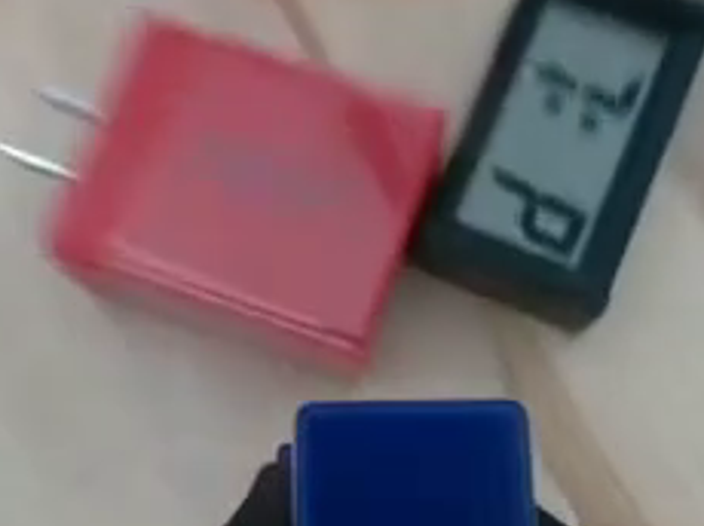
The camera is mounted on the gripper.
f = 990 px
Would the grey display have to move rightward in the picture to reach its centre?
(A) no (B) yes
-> (A) no
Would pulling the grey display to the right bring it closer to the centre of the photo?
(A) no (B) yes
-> (A) no
